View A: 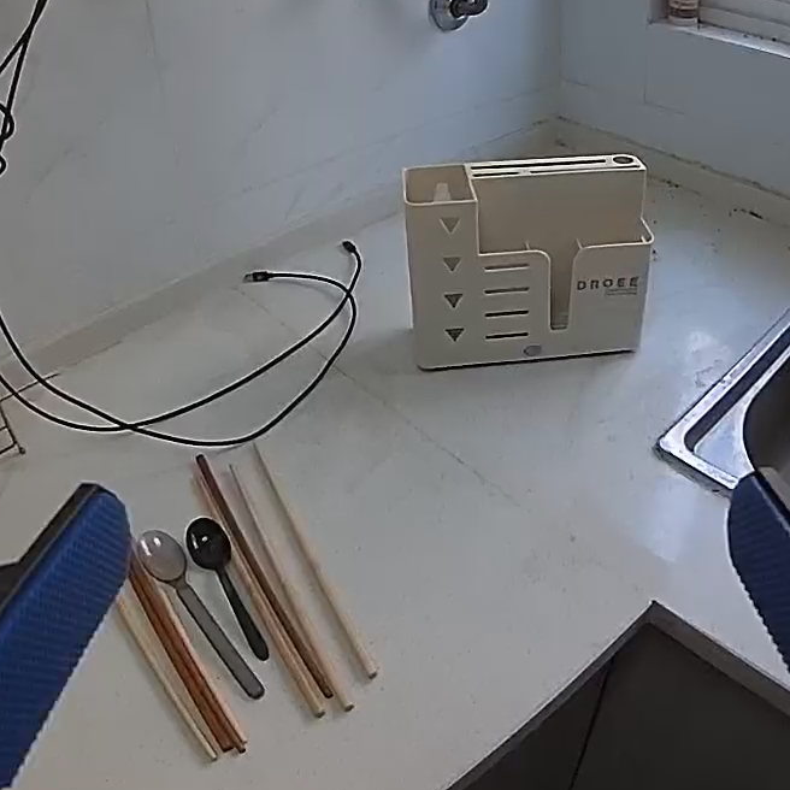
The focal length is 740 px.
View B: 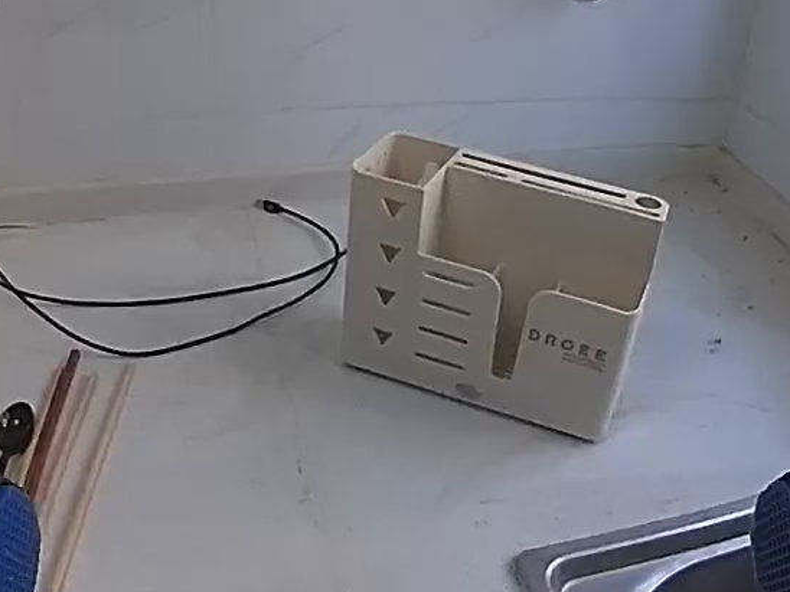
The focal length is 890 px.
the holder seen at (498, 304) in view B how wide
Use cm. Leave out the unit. 20.8
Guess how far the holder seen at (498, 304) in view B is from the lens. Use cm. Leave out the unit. 60.1
